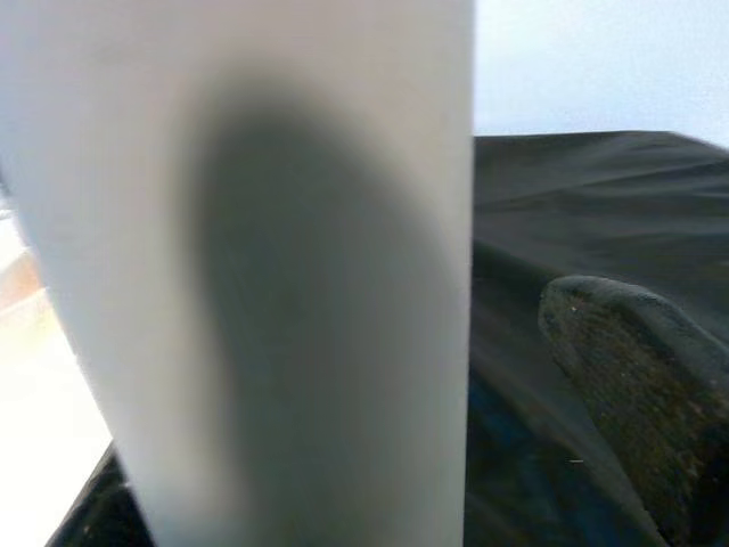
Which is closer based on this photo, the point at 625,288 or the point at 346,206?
the point at 346,206

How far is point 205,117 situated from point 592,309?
0.074m

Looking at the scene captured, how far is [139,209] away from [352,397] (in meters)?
0.044

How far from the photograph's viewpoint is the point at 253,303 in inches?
2.16

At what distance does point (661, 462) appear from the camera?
0.064 meters

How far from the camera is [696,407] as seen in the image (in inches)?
2.37

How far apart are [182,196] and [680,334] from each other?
0.076 meters

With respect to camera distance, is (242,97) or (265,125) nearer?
(265,125)

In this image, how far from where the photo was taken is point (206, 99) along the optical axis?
85mm

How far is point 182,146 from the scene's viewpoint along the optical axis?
6.1 centimetres

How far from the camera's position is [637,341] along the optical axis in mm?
68

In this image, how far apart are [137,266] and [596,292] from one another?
0.076 metres

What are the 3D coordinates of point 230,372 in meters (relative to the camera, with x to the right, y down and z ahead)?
(-0.017, 0.013, 0.057)

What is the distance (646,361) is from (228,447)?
6.1 centimetres

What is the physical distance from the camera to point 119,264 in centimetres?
8.1

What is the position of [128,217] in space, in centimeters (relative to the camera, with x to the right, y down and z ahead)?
(-3.9, -0.8, 7.5)

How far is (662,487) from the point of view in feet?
0.205

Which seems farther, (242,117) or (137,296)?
(137,296)

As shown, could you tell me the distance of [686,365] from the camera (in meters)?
0.065

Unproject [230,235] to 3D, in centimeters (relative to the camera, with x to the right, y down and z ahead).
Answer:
(-1.6, -0.4, 5.5)
